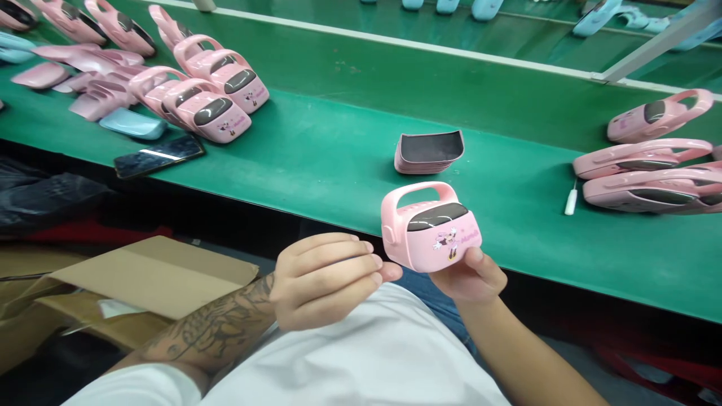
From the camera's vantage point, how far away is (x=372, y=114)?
0.435 metres

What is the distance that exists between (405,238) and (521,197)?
348 millimetres

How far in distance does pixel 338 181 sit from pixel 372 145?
14.0 cm

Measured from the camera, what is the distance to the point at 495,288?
0.620 feet

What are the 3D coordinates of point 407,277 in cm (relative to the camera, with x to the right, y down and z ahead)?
(11.0, 23.4, 42.2)

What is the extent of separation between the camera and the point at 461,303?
0.226 m

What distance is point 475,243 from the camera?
19.3 centimetres

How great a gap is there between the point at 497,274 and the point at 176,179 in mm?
578

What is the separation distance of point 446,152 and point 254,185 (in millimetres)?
377

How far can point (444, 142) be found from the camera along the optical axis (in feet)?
1.023

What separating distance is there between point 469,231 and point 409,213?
69 millimetres

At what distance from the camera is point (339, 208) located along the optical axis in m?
0.344

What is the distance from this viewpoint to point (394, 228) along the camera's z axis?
0.580 feet

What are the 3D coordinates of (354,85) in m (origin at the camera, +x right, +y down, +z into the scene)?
(-0.016, -0.418, 0.475)

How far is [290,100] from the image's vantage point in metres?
0.450

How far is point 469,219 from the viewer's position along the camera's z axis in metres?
0.194

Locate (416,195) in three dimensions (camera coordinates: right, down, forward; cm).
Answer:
(10.4, -2.1, 33.2)

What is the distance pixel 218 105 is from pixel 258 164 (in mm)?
154
